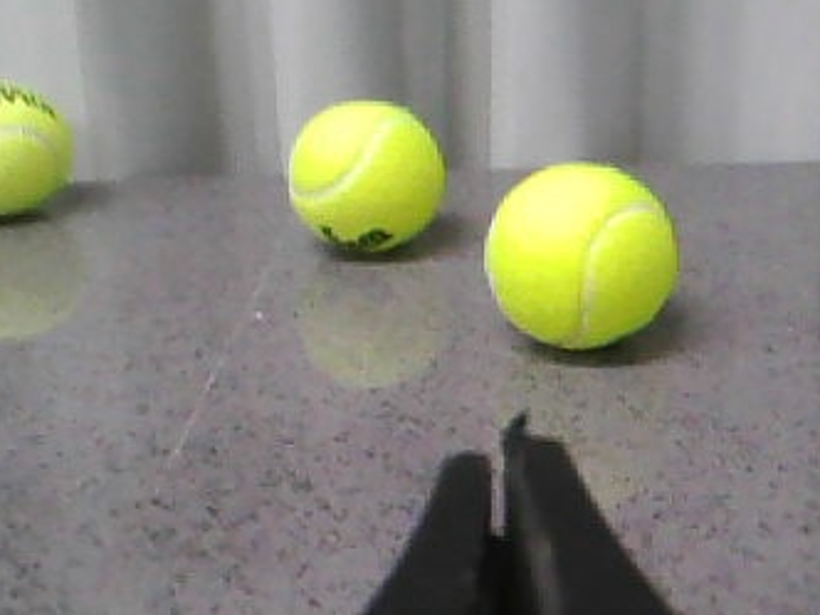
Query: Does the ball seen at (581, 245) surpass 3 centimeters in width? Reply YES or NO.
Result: YES
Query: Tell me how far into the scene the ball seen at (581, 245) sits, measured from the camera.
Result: Approx. 41 centimeters
